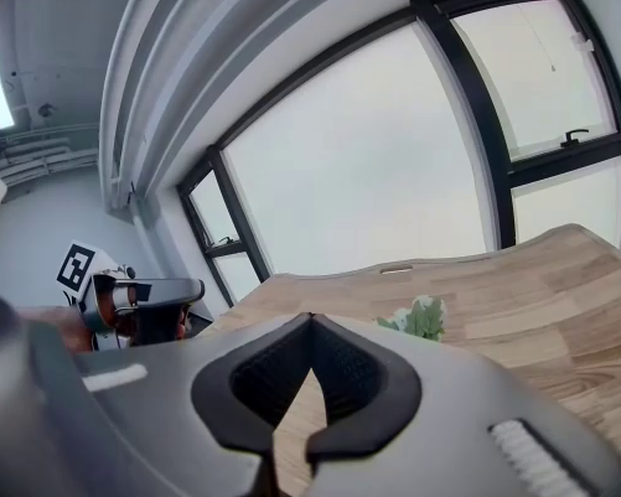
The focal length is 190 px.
[request] please estimate depth for pixel (474, 165)
A) 0.37 m
B) 0.63 m
[reply] B
[request] please estimate depth for pixel (252, 210)
A) 0.42 m
B) 0.79 m
C) 1.47 m
[reply] C
[request] please estimate depth for pixel (460, 272)
A) 0.99 m
B) 2.10 m
C) 0.22 m
D) 0.47 m
[reply] D
